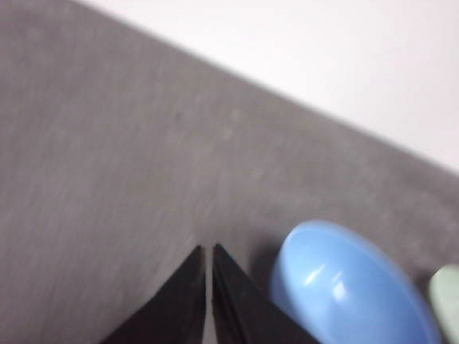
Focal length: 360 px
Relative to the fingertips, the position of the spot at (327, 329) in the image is lower.
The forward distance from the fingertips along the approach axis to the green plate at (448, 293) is 24.8 centimeters.
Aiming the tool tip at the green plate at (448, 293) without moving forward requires 28.3 centimeters right and 21.9 centimeters down.
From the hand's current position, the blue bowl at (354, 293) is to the right.
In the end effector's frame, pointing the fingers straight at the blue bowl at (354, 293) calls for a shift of 13.3 centimeters right and 15.5 centimeters down.
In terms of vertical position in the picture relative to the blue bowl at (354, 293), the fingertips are further up.
